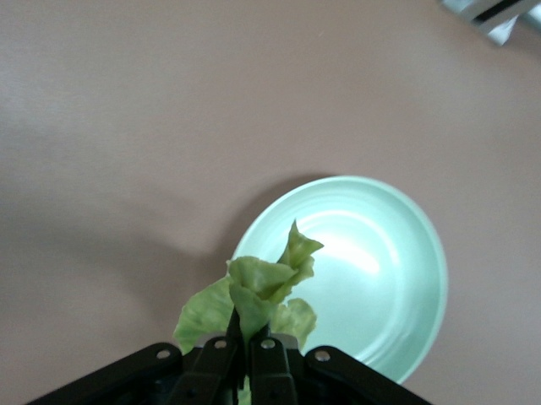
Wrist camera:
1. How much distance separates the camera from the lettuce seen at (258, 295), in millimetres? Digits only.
133
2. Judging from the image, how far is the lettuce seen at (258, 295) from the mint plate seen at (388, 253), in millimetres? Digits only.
192
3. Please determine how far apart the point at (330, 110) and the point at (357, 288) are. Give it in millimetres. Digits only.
156
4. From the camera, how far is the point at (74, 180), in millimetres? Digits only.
237
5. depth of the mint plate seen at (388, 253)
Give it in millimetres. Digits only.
291
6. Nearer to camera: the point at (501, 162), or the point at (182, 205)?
point at (182, 205)
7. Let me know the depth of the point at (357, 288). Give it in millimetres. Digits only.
285
